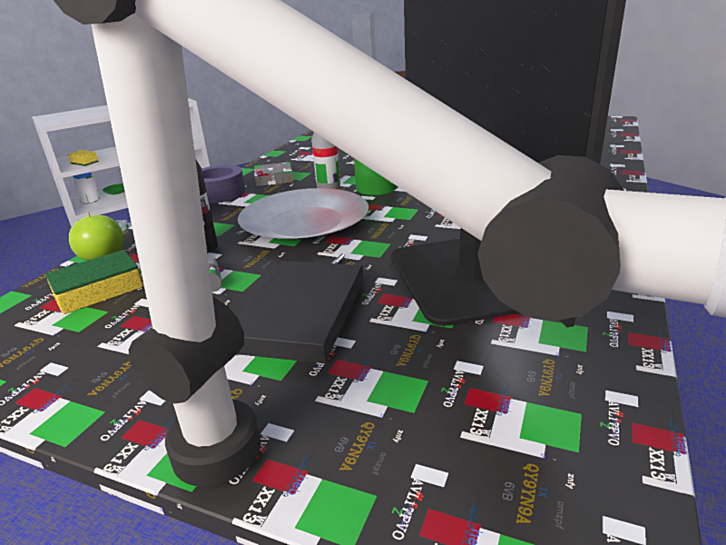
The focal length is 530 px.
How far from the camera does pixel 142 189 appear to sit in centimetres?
34.3

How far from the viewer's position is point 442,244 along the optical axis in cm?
84.6

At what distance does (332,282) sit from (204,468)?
1.071 ft

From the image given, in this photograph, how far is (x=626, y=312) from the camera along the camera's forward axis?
668 millimetres

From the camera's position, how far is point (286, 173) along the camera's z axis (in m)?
1.18

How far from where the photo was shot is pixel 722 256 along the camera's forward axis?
217mm

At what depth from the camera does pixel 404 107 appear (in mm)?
258

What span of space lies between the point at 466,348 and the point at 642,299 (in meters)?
0.26

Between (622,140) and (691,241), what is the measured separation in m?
1.25

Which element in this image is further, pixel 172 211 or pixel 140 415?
pixel 140 415

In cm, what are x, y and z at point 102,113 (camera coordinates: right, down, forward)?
(-94.7, -57.5, 190.9)

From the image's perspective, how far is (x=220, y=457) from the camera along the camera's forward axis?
0.46 meters

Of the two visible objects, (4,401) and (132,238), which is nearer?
(4,401)

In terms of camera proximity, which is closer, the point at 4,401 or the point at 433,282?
the point at 4,401

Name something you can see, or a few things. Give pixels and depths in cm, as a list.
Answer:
- box [299,311]: 66.6 cm
- plate [303,213]: 101.4 cm
- bottle [326,163]: 110.6 cm

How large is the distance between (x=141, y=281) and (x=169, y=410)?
0.30 metres

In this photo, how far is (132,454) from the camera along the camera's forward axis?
0.51 meters

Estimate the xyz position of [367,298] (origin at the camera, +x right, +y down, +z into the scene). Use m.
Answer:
(0.006, 0.036, 0.735)
